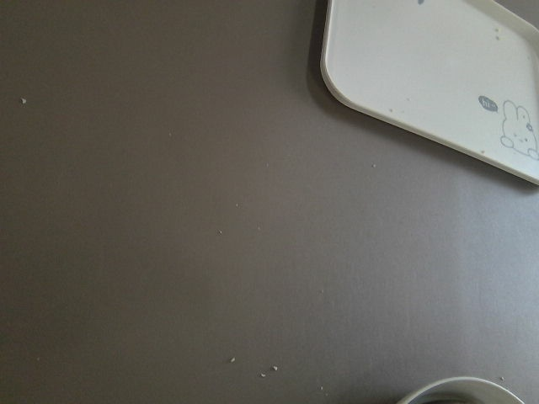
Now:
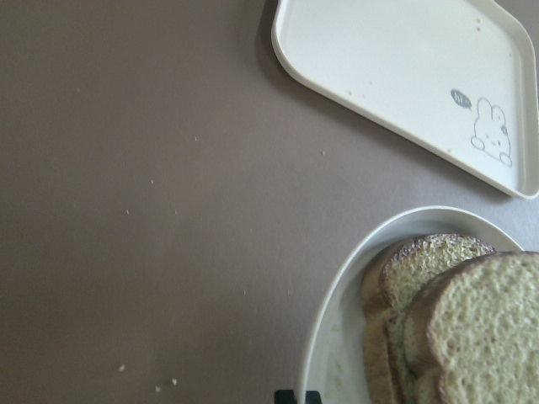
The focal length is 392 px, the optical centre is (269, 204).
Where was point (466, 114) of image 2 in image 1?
[494, 116]
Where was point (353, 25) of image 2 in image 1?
[386, 49]
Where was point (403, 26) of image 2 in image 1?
[429, 44]
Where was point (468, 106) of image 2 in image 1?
[495, 109]
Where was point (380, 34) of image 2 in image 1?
[410, 54]
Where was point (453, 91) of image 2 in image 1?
[480, 97]
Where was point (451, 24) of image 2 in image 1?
[472, 36]
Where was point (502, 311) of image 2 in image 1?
out of view
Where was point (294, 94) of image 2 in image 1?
[344, 116]
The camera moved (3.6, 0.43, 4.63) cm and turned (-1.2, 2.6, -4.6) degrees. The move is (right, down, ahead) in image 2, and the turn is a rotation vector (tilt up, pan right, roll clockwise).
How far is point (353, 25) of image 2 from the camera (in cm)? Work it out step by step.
In image 1: (386, 49)
Lens distortion: small
Corrected for the turn = (386, 49) rotated by (1.2, -2.6, 4.6) degrees = (380, 51)
Shift in x = 380 - 353 = 27 px
Pixels from centre = 380 - 269 = 111 px
Depth = (focal length * move right - pixels from centre * move ahead) / shift = (392 * 3.6 - 111 * 4.63) / 27 = (1411.2 - 513.93) / 27 = 897.27 / 27 = 33.2 cm
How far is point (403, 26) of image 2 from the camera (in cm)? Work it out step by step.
In image 1: (429, 44)
Lens distortion: small
Corrected for the turn = (429, 44) rotated by (1.2, -2.6, 4.6) degrees = (422, 50)
Shift in y = 50 - 26 = 24 px
Pixels from centre = 50 - 204 = -154 px
Depth = (focal length * move down - pixels from centre * move ahead) / shift = (392 * 0.43 - (-154) * 4.63) / 24 = (168.56 - (-713.02)) / 24 = 881.58 / 24 = 36.7 cm
